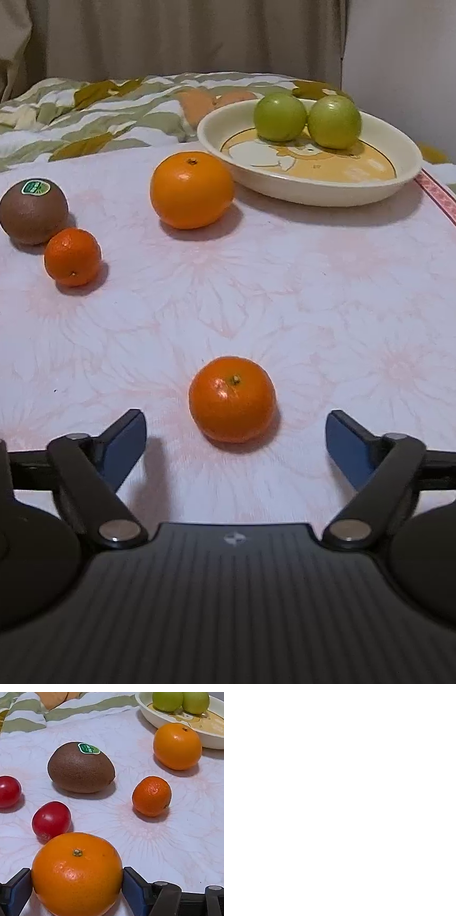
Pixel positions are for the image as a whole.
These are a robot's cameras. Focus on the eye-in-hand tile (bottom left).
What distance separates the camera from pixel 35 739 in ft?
1.012

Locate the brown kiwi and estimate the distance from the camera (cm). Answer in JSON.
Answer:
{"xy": [81, 767], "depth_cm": 21.9}

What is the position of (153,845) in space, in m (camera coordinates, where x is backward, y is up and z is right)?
(-0.205, -0.034, 0.036)

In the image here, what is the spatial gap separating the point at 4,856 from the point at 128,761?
0.176m

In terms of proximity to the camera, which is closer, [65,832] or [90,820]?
[65,832]

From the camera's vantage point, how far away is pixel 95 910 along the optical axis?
12.9 cm

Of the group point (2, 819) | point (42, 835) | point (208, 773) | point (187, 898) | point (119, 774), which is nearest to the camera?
point (187, 898)

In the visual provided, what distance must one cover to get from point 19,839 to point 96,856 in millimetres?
91

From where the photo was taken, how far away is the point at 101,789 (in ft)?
0.771

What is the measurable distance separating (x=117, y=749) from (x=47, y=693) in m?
0.675

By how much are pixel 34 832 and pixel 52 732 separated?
184mm

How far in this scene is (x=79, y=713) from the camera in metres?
0.813

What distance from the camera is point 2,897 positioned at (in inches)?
3.93

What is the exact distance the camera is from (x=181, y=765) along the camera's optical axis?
0.884 ft

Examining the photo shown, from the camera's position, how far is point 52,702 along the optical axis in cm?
82.6

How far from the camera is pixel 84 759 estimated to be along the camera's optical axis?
0.722 ft

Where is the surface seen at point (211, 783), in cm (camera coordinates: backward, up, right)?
(-27.6, 2.5, 11.8)

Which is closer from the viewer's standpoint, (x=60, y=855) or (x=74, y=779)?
(x=60, y=855)
